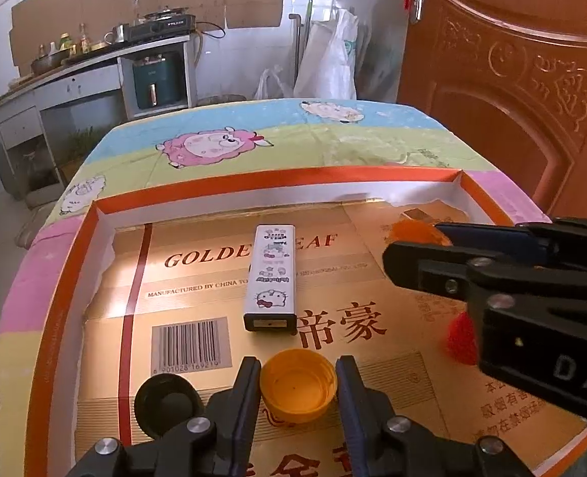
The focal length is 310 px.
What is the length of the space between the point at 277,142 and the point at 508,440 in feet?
1.100

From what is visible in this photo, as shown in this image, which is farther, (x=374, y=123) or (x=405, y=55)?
(x=405, y=55)

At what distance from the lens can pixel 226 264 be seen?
0.605ft

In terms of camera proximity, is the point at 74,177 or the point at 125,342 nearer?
the point at 125,342

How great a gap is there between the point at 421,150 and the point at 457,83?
50.8 centimetres

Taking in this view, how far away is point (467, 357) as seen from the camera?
0.437 ft

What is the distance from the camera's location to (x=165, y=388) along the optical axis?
0.110 metres

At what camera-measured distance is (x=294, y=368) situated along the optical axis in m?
0.116

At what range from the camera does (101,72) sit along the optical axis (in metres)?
1.105

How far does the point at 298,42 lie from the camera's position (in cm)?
164.9

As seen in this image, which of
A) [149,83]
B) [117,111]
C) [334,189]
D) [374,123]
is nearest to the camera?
[334,189]

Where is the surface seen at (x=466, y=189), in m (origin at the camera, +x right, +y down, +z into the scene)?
(0.145, -0.047, 0.234)

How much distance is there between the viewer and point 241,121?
1.290 ft

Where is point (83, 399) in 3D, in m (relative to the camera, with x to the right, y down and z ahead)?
(-0.106, 0.075, 0.113)

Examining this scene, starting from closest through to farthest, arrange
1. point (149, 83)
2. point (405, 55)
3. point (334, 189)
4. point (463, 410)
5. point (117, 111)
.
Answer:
point (463, 410) < point (334, 189) < point (405, 55) < point (149, 83) < point (117, 111)

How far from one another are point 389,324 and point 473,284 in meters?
0.079

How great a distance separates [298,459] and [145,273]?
13.9 centimetres

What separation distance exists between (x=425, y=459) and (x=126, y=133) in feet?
1.603

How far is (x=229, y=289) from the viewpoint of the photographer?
16.8 cm

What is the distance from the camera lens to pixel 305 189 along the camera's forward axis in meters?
0.227

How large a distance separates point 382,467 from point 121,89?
1657mm

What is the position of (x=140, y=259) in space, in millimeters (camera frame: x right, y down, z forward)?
(-102, 11, 188)

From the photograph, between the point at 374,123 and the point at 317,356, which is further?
the point at 374,123
